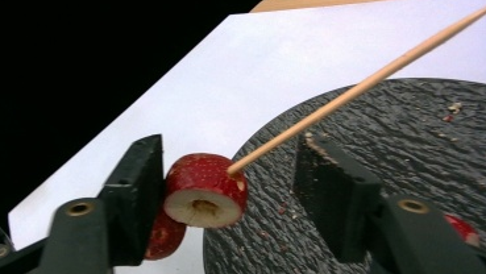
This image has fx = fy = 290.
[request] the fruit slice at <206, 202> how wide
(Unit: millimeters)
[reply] 27 millimeters
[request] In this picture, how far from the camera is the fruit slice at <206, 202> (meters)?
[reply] 0.097 meters
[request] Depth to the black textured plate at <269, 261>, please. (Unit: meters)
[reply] 0.176 meters
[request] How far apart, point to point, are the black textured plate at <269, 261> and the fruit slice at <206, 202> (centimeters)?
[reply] 10.2 centimeters
